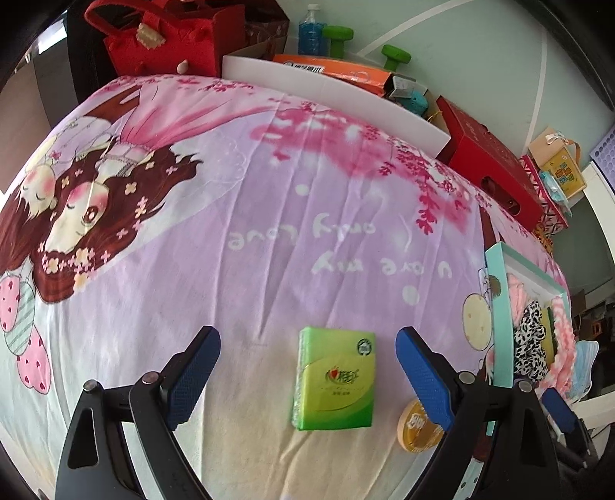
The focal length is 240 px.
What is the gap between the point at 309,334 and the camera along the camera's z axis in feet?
0.445

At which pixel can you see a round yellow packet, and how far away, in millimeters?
[418,425], 127 millimeters

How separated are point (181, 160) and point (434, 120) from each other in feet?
1.541

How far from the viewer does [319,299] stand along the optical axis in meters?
0.169

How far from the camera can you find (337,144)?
25.3 centimetres

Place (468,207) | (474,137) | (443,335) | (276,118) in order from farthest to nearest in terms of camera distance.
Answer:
(474,137) > (468,207) > (276,118) > (443,335)

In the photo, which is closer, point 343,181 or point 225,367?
point 225,367

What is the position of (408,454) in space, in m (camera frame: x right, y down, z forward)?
(0.081, 0.151, 0.129)

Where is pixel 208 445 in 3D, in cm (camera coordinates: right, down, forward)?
(-6.1, 11.4, 10.7)

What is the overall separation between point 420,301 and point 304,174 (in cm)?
16.0

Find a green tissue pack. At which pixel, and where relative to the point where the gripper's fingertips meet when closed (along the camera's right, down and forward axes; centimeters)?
(334, 378), offset (1.7, 3.1, -0.5)

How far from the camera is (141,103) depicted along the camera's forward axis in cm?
21.5

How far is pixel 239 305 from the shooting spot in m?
0.152

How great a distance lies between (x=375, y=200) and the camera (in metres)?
0.229

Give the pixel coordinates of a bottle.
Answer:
(309, 34)

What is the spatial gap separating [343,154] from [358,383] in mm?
231

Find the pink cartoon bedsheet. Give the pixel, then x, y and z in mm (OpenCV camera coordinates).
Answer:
(268, 200), at (-32, -54, 194)

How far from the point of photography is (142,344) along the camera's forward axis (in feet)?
0.401

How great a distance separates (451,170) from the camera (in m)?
0.317

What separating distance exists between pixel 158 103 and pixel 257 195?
23.3 cm

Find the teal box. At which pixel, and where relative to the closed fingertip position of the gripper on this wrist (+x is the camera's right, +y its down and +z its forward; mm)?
(499, 307), offset (221, 15, 68)

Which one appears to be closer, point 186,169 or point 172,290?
point 172,290

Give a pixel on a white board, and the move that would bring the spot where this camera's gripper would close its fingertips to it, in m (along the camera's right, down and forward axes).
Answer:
[330,89], offset (0.038, -0.307, 0.161)
